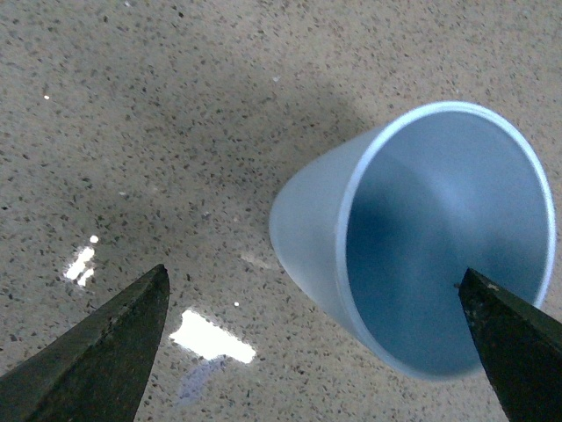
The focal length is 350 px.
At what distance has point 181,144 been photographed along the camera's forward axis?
0.565 ft

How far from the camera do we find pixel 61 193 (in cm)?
15.5

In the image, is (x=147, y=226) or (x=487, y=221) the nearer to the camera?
(x=487, y=221)

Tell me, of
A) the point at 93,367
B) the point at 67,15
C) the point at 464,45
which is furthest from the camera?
the point at 464,45

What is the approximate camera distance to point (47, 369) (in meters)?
0.06

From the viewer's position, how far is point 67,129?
0.16 metres

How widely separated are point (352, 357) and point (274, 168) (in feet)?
0.39

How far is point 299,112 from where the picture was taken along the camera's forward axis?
7.59 inches

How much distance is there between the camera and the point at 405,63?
8.51 inches

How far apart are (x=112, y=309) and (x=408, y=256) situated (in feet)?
0.42

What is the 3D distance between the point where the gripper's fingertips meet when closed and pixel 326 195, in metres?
0.03

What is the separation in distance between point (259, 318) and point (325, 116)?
117 millimetres

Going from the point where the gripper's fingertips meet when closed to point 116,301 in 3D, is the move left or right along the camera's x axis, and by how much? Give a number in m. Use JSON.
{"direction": "left", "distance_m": 0.048}

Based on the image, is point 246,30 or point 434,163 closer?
point 434,163

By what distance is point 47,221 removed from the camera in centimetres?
15.4

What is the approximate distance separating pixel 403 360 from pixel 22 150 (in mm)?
169

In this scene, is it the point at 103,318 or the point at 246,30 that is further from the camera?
the point at 246,30

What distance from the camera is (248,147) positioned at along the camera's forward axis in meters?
0.18

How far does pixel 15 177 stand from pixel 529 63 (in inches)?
12.87

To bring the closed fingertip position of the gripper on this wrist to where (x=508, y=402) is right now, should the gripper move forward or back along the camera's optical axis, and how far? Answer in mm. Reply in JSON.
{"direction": "back", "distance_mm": 19}

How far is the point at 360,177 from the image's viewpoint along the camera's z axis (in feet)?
0.28

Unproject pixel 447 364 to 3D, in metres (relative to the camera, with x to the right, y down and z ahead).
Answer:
(0.048, 0.042, 0.099)

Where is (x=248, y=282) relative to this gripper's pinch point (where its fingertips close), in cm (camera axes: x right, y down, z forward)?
(-2.5, 1.3, 8.2)

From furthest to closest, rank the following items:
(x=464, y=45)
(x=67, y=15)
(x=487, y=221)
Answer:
(x=464, y=45) → (x=67, y=15) → (x=487, y=221)

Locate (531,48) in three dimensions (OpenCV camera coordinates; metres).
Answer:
(0.184, -0.123, 0.254)

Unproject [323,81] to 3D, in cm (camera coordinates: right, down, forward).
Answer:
(2.4, -7.6, 19.8)

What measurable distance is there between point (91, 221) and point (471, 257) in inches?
6.36
